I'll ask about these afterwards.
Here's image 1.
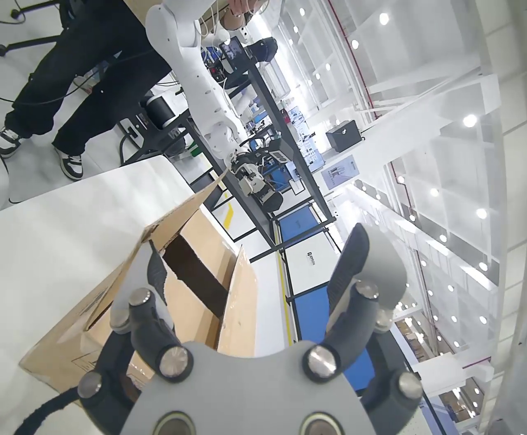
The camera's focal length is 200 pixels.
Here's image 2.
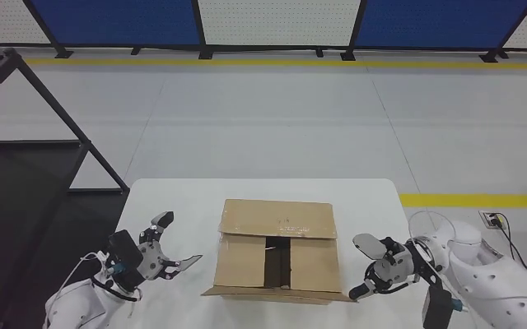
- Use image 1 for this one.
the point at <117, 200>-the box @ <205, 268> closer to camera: the box @ <205, 268>
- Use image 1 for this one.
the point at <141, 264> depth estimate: 9 centimeters
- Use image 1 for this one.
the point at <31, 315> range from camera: 24 centimeters
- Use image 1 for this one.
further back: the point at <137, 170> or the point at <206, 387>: the point at <137, 170>
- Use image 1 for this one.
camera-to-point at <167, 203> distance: 59 centimeters
